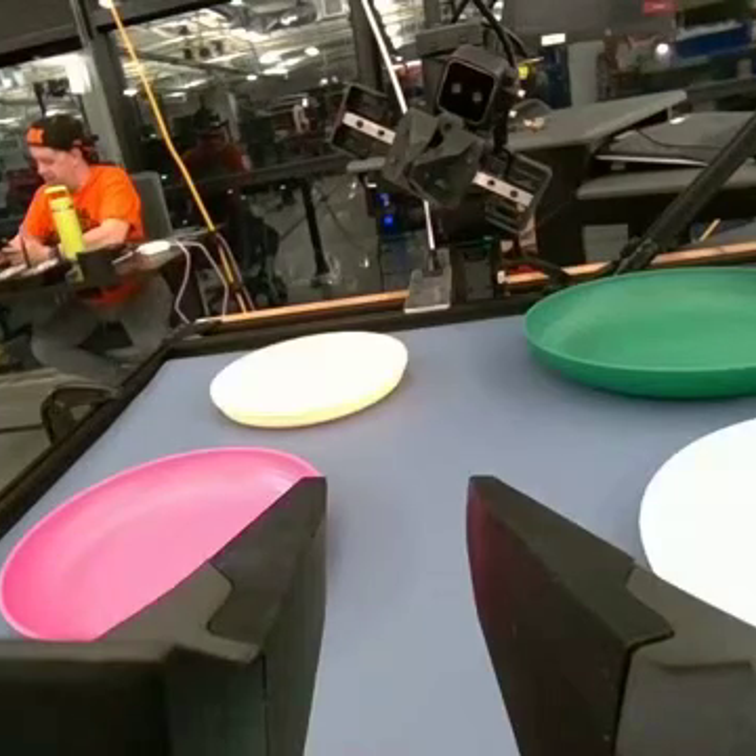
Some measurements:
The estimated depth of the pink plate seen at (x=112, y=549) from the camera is 43 cm.
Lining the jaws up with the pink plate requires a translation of 15 cm to the left and 19 cm down.
